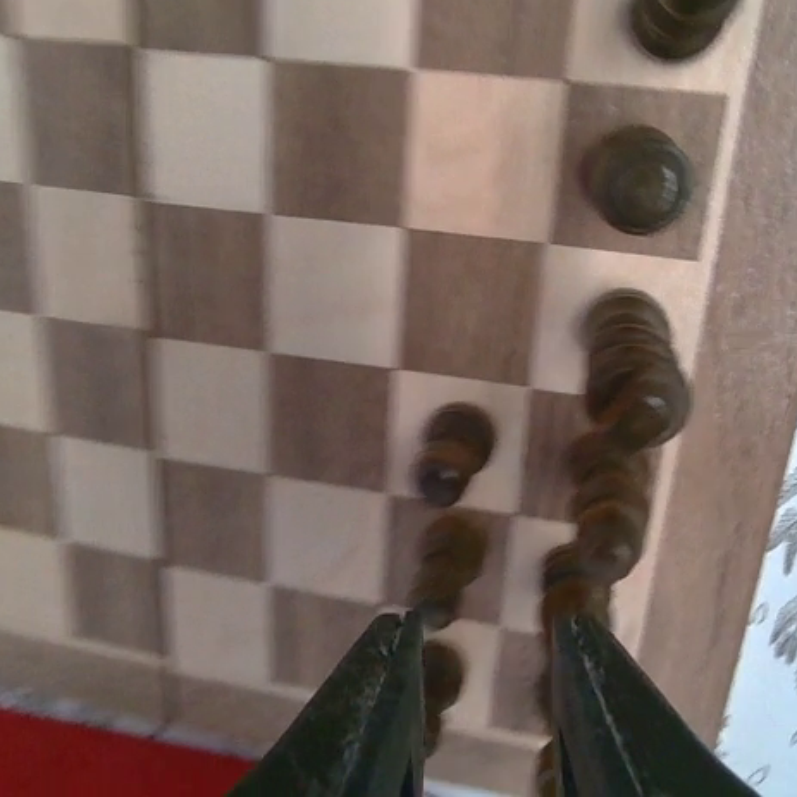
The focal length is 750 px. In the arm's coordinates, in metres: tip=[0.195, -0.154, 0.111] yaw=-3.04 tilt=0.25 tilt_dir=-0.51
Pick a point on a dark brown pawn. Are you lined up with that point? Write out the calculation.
Dark brown pawn: at (455, 453)
Going straight down, the gripper lands at: (554, 444)
Error right in the picture ~ -0.017 m
Error up in the picture ~ 0.006 m
Picture right, in the arm's axes = (cos(yaw), sin(yaw)) = (cos(-3.04), sin(-3.04)) = (-0.995, -0.101)
Picture up, in the arm's axes = (-sin(yaw), cos(yaw)) = (0.101, -0.995)
Move = error right * picture right + error up * picture up = -0.017 * (-0.995, -0.101) + 0.006 * (0.101, -0.995) = (0.018, -0.004) m
Goal = tip + move = (0.195, -0.154) + (0.018, -0.004) = (0.213, -0.158) m
Length of the move = sqrt(0.018**2 + (-0.004)**2) = 0.018 m
Lined up (within 0.02 m)? 0.018 < 0.02, so yes
